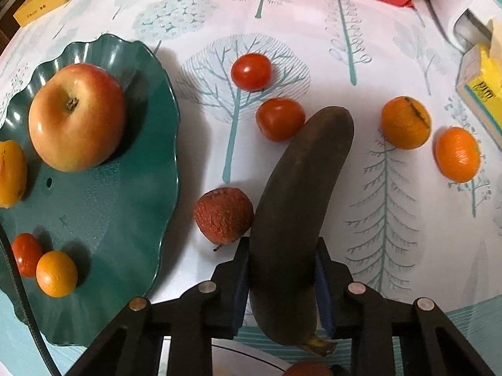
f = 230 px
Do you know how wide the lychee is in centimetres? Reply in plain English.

I'd estimate 3.0 centimetres.

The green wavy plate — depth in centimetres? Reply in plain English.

That's 12.0 centimetres.

